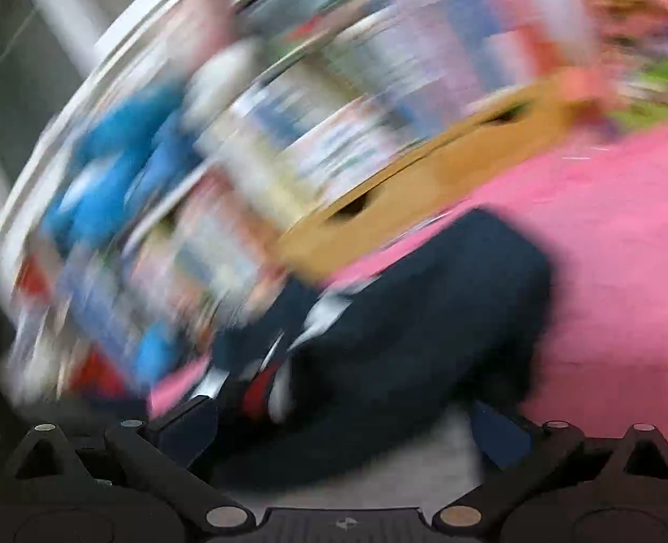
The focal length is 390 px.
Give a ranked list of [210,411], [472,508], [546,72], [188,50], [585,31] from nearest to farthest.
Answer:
[472,508], [210,411], [585,31], [546,72], [188,50]

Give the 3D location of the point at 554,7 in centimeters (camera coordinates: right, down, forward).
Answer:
(26.8, -33.7, 36.0)

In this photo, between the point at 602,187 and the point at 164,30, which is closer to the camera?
the point at 602,187

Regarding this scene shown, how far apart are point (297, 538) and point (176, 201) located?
0.56m

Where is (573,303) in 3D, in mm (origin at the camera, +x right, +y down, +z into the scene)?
(126, 15, 183)

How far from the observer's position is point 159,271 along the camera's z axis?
1.923ft

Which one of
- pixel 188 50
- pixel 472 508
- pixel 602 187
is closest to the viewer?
pixel 472 508

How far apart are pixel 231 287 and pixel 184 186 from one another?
170 mm

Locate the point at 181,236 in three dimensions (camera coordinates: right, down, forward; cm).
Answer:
(-23.3, -5.7, 58.2)

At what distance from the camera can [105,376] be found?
0.59 m

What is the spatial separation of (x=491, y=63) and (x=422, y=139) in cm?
14.8

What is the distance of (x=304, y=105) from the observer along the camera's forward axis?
1.730 feet

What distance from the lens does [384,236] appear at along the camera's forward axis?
0.50 meters

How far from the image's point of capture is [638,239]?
184 millimetres

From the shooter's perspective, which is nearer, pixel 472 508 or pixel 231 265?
pixel 472 508

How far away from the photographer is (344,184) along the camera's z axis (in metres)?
0.49

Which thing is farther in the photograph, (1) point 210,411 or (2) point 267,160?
(2) point 267,160

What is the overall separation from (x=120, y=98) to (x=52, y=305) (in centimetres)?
37.5

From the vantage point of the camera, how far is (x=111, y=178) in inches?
21.50

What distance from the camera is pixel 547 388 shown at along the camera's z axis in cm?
14.8

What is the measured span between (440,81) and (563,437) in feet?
1.56

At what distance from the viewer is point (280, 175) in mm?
561

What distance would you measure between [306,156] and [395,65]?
163mm
